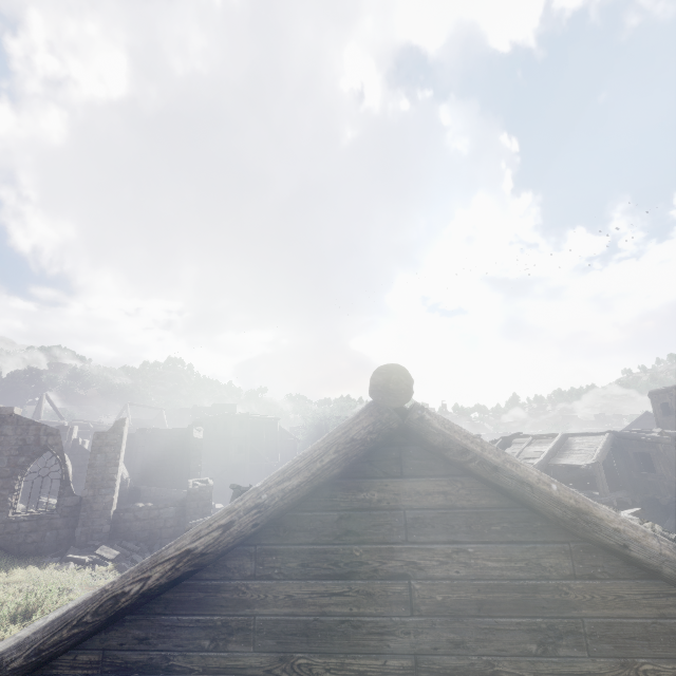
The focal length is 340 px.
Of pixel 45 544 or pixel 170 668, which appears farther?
pixel 45 544

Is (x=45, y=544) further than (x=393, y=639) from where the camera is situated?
Yes

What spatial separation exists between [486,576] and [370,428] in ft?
5.63

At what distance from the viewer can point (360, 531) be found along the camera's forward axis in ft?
10.9

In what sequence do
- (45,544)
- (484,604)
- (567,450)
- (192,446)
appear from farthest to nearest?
(192,446)
(567,450)
(45,544)
(484,604)

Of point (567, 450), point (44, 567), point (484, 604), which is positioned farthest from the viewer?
point (567, 450)

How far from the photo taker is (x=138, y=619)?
3318 mm

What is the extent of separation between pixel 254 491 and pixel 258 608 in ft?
3.55

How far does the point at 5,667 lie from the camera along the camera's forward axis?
3250 millimetres

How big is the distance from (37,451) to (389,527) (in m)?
20.4

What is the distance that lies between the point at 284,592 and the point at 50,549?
63.2 ft

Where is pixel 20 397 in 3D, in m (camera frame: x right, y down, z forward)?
(-65.15, 12.25, 69.38)

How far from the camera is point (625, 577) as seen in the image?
3055 mm

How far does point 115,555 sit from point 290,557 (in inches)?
669

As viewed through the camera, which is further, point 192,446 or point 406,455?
point 192,446

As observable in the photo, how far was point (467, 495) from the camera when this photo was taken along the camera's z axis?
3.31 metres

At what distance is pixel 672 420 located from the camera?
947 inches

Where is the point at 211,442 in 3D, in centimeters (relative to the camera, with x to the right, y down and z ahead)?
(-1544, 1273, 4134)

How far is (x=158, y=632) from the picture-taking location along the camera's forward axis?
3279mm

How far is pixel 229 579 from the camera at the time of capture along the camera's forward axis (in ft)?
10.9

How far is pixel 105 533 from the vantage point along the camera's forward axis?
53.7 feet

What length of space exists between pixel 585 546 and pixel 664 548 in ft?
2.08

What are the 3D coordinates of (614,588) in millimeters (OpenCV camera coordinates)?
(2487, 2258, 3043)
